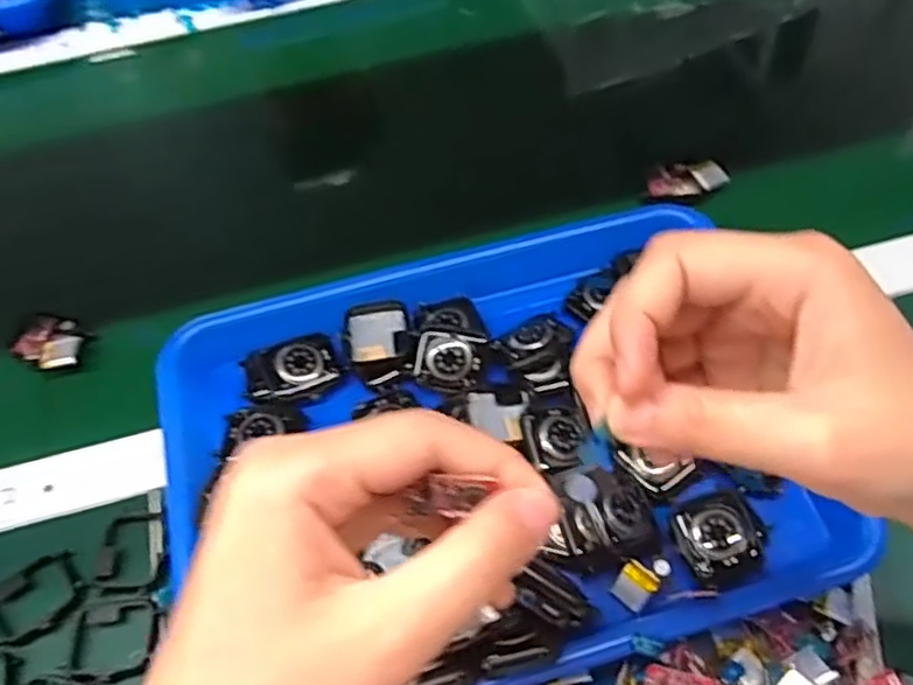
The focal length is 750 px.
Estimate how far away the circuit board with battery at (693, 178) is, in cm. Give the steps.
Endpoints: (646, 186), (729, 177)
Physical span ≈ 5.6 cm
Span in pixels = √((729 - 646)² + (186 - 177)²) = 83 px
Depth = focal length × physical span / span in pixels = 750 × 5.6 / 83 = 50.6 cm
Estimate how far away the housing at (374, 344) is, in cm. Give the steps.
Endpoints: (378, 303), (378, 387)
Physical span ≈ 4.7 cm
Span in pixels = 387 - 303 = 84 px
Depth = focal length × physical span / span in pixels = 750 × 4.7 / 84 = 42.0 cm
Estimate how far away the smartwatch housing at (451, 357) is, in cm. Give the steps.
Endpoints: (414, 361), (489, 361)
Physical span ≈ 4.1 cm
Span in pixels = 489 - 414 = 75 px
Depth = focal length × physical span / span in pixels = 750 × 4.1 / 75 = 41.0 cm
